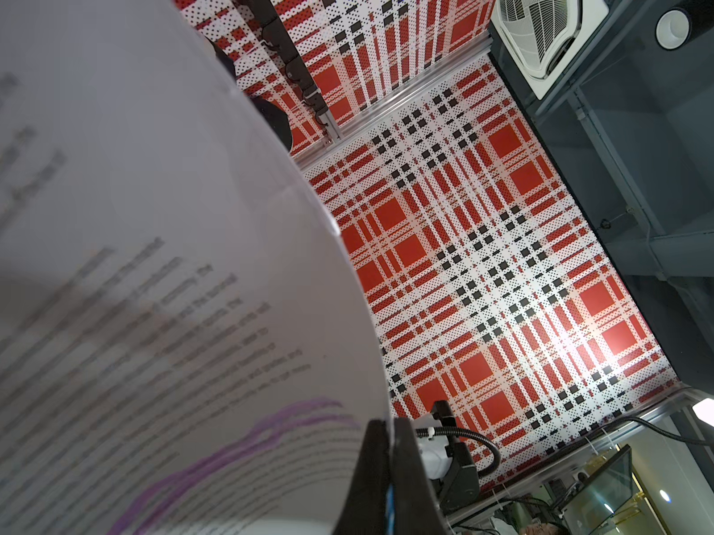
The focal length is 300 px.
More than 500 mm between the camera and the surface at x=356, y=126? yes
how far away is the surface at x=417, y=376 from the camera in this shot 846 mm
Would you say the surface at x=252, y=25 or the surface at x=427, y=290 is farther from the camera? the surface at x=427, y=290
